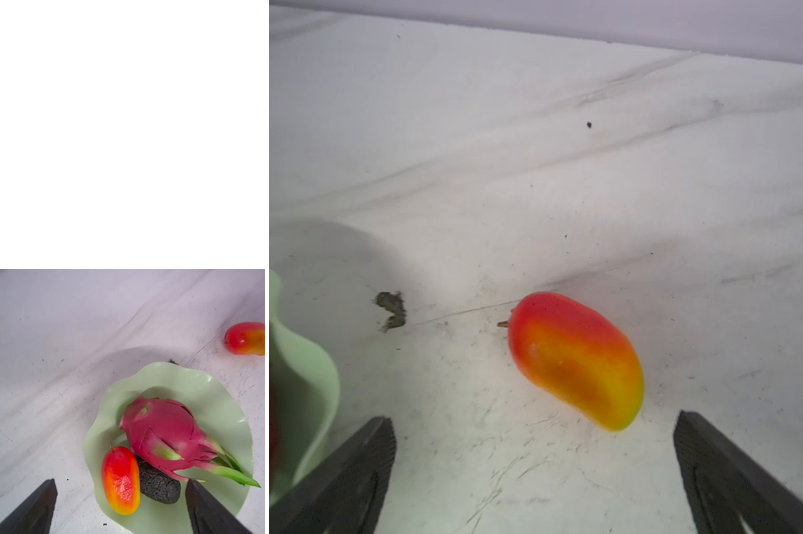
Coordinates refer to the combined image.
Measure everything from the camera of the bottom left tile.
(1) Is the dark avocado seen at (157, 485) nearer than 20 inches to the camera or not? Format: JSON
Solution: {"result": true}
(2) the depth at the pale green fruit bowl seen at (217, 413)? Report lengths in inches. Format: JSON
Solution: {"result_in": 9.4}
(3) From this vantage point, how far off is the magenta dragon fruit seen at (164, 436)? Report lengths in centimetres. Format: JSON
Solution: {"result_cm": 18.6}
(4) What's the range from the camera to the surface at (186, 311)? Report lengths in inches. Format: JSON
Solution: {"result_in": 11.9}
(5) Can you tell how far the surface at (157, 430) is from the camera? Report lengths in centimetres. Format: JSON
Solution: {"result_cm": 19.0}
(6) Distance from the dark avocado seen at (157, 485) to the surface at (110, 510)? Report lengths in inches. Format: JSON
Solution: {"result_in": 2.7}
